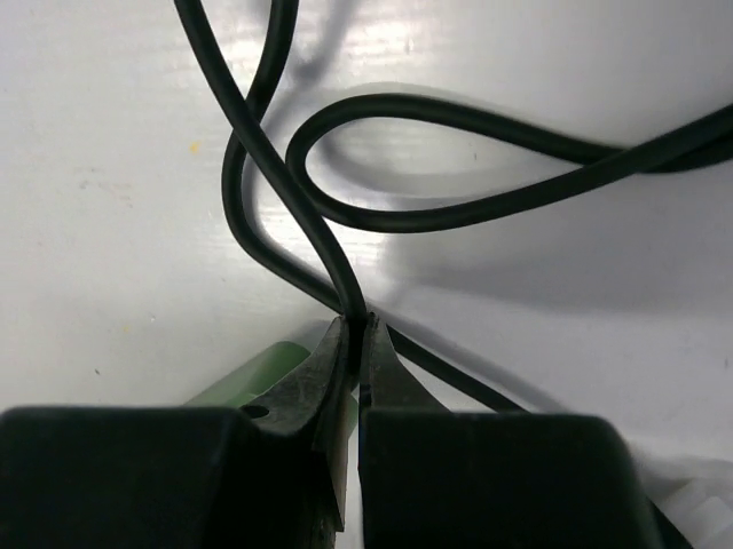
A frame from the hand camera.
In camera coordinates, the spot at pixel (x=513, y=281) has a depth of 15.7 cm.
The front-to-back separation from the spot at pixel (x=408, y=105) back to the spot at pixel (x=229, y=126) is 2.4 cm.
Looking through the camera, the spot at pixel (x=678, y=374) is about 15.6 cm away.
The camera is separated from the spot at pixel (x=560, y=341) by 16.3 cm.
